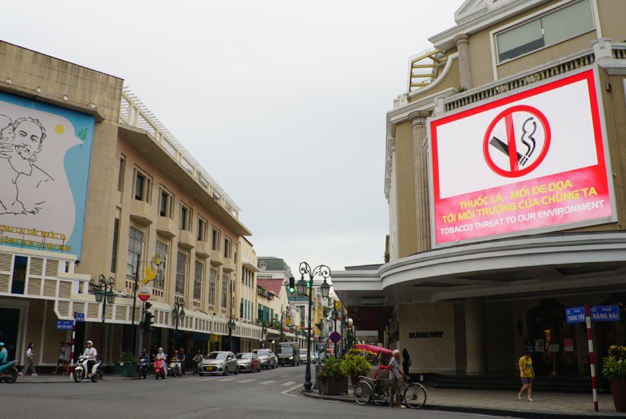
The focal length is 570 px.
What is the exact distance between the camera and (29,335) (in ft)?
94.8

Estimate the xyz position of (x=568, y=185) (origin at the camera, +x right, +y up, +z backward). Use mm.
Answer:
(9537, 876, -21516)

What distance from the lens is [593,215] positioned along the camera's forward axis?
67.8 ft

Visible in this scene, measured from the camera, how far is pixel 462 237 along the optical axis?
24095 mm

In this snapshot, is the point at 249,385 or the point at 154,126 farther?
the point at 154,126

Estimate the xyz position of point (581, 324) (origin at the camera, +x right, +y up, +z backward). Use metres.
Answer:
(11.76, -5.04, -25.22)

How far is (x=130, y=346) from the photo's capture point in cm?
3334

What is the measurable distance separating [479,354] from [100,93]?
25879 mm

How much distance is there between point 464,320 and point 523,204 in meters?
7.64

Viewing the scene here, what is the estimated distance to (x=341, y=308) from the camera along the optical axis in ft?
136

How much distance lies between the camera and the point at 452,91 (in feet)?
94.2

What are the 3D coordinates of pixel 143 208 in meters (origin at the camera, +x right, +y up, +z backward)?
(-11.24, 0.08, -37.10)

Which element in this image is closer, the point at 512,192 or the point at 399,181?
the point at 512,192

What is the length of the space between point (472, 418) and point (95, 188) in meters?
26.1

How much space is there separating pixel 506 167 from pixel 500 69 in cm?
726

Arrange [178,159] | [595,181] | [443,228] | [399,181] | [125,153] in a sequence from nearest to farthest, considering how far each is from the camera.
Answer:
[595,181] < [443,228] < [399,181] < [125,153] < [178,159]

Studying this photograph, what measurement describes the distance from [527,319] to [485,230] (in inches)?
255

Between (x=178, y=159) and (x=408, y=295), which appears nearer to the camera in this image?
(x=408, y=295)

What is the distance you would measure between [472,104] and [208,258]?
33.3 meters

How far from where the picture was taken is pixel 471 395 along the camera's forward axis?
796 inches

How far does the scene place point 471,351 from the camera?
81.9 feet

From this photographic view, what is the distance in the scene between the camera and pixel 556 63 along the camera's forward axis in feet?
76.5

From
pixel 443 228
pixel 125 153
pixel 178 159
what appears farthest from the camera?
pixel 178 159
